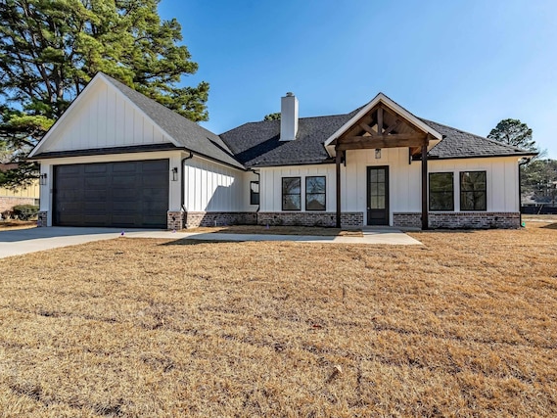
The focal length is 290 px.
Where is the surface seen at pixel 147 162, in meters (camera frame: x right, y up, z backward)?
(-5.25, 1.85, -11.82)

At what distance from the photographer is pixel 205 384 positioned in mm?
1915

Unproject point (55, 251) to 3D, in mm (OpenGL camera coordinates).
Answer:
(-4971, -937, -6626)

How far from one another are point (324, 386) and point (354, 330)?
34.7 inches

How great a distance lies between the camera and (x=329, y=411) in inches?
65.1

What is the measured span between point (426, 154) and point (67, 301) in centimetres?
1071

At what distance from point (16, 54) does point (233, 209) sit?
1753 centimetres

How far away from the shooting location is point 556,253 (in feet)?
18.5

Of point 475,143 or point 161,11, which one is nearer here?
point 475,143

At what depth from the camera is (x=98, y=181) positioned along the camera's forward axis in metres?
12.5

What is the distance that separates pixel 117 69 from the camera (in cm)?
1899

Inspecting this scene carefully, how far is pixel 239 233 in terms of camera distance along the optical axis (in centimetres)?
964

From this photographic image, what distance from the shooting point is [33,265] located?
206 inches

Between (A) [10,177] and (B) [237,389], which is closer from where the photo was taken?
(B) [237,389]

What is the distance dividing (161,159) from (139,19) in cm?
1758

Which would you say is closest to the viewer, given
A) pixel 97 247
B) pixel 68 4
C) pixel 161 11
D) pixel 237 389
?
pixel 237 389

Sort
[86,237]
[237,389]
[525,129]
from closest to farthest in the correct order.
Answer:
[237,389], [86,237], [525,129]

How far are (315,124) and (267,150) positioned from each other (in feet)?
11.4

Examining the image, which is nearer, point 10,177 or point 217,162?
point 217,162

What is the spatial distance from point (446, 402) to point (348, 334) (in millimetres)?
966

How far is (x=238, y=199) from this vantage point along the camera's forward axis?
603 inches

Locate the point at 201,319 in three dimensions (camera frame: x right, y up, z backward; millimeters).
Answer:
(-776, -1112, -2953)

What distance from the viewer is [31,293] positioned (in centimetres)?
379
